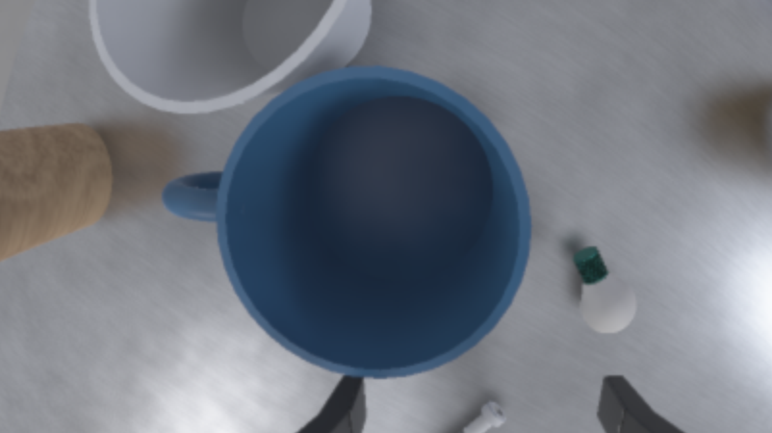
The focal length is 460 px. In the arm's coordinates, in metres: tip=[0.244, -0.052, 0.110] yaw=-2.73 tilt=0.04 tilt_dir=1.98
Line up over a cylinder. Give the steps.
Cylinder: pixel (20, 189)
Spot straight below the gripper: (471, 288)
Gap right in the picture ≈ -0.180 m
Gap up in the picture ≈ 0.058 m
Picture right, in the arm's axes = (cos(yaw), sin(yaw)) = (cos(-2.73), sin(-2.73)) = (-0.916, -0.400)
Picture up, in the arm's axes = (-sin(yaw), cos(yaw)) = (0.400, -0.916)
Move = gap right * picture right + gap up * picture up = -0.180 * (-0.916, -0.400) + 0.058 * (0.400, -0.916) = (0.188, 0.019) m
New position = tip + move = (0.244, -0.052) + (0.188, 0.019) = (0.432, -0.033) m
Length of the move = sqrt(0.188^2 + 0.019^2) = 0.189 m
Lined up to begin with (within 0.02 m)? 0.189 >= 0.02, so no
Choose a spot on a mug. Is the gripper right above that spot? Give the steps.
Mug: pixel (368, 222)
Spot straight below the gripper: (471, 288)
Gap right in the picture ≈ -0.044 m
Gap up in the picture ≈ 0.030 m
Picture right, in the arm's axes = (cos(yaw), sin(yaw)) = (cos(-2.73), sin(-2.73)) = (-0.916, -0.400)
Picture up, in the arm's axes = (-sin(yaw), cos(yaw)) = (0.400, -0.916)
Move = gap right * picture right + gap up * picture up = -0.044 * (-0.916, -0.400) + 0.030 * (0.400, -0.916) = (0.052, -0.010) m
New position = tip + move = (0.244, -0.052) + (0.052, -0.010) = (0.296, -0.062) m
Length of the move = sqrt(0.052^2 + (-0.010)^2) = 0.053 m
Lined up (within 0.02 m)? 0.053 >= 0.02, so no
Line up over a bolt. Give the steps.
Bolt: pixel (472, 430)
Spot straight below the gripper: (471, 288)
Gap right in the picture ≈ 0.003 m
Gap up in the picture ≈ -0.071 m
Picture right, in the arm's axes = (cos(yaw), sin(yaw)) = (cos(-2.73), sin(-2.73)) = (-0.916, -0.400)
Picture up, in the arm's axes = (-sin(yaw), cos(yaw)) = (0.400, -0.916)
Move = gap right * picture right + gap up * picture up = 0.003 * (-0.916, -0.400) + (-0.071) * (0.400, -0.916) = (-0.031, 0.064) m
New position = tip + move = (0.244, -0.052) + (-0.031, 0.064) = (0.213, 0.012) m
Length of the move = sqrt((-0.031)^2 + 0.064^2) = 0.071 m
Lined up to begin with (within 0.02 m)? 0.071 >= 0.02, so no
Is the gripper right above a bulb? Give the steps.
Bulb: pixel (603, 293)
Spot straight below the gripper: (471, 288)
Gap right in the picture ≈ 0.053 m
Gap up in the picture ≈ 0.005 m
Picture right, in the arm's axes = (cos(yaw), sin(yaw)) = (cos(-2.73), sin(-2.73)) = (-0.916, -0.400)
Picture up, in the arm's axes = (-sin(yaw), cos(yaw)) = (0.400, -0.916)
Move = gap right * picture right + gap up * picture up = 0.053 * (-0.916, -0.400) + 0.005 * (0.400, -0.916) = (-0.047, -0.026) m
New position = tip + move = (0.244, -0.052) + (-0.047, -0.026) = (0.197, -0.078) m
Length of the move = sqrt((-0.047)^2 + (-0.026)^2) = 0.054 m
Lined up (within 0.02 m)? 0.054 >= 0.02, so no
